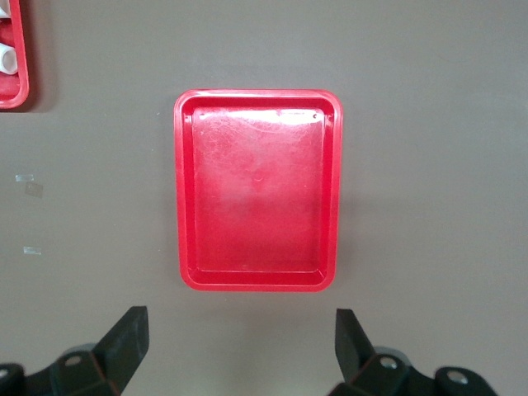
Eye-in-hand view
(1) Do you know how wide the red tray at (x=259, y=152) is?
Solution: I'd put it at 10.3 in.
(2) Along the viewing direction, how far away is the red tray at (x=259, y=152)?
Solution: Around 21.1 in.
